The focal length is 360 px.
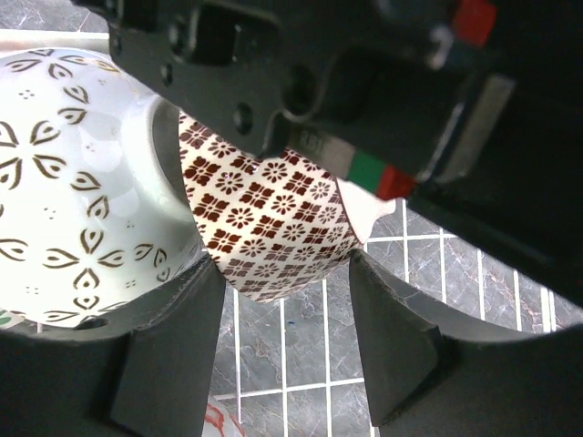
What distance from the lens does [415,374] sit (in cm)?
7.1

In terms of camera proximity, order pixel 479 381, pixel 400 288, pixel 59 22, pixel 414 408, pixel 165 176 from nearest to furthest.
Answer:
1. pixel 479 381
2. pixel 414 408
3. pixel 400 288
4. pixel 165 176
5. pixel 59 22

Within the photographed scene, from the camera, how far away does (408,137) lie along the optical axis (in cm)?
3.1

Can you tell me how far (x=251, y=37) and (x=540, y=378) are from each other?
0.167 ft

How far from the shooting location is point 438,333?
0.07m

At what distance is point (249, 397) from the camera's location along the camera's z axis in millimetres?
245

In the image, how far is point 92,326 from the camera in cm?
7.2

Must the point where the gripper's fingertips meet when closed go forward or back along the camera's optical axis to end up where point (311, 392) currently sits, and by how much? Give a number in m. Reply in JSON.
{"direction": "forward", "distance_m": 0.102}

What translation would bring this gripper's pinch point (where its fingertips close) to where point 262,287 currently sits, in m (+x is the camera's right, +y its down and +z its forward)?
(-0.009, 0.009, -0.012)

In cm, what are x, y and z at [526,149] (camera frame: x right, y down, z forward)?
(2.3, -0.7, 3.4)

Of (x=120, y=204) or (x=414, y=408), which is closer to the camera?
(x=414, y=408)

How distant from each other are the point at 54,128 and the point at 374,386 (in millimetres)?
123

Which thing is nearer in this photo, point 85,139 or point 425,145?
point 425,145

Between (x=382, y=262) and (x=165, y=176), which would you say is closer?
(x=165, y=176)

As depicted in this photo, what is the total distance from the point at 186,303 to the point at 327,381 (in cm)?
19.6

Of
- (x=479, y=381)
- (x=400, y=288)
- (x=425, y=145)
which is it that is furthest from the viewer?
(x=400, y=288)

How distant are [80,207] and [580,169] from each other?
11.8 centimetres

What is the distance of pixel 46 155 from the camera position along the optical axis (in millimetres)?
103

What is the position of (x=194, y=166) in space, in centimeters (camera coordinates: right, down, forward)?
(-2.9, -1.6, 10.7)

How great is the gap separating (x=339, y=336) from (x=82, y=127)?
0.695 feet

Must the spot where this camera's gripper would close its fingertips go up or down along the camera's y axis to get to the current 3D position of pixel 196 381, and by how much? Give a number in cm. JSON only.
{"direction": "down", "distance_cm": 2.9}

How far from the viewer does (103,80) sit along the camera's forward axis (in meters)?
0.12

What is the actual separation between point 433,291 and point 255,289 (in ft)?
0.61

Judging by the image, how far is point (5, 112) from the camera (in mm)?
103

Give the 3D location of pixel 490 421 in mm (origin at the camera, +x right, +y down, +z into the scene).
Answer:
(29, 30, 52)

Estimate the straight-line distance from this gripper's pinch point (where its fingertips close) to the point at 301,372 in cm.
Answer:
13.8

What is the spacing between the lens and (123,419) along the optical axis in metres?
0.06
